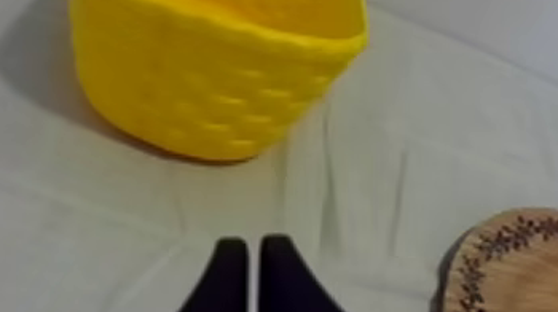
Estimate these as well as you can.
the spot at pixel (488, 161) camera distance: 0.536 m
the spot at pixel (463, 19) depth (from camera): 0.688 m
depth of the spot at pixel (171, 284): 0.341 m
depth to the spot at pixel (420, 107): 0.566 m
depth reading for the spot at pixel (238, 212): 0.400 m
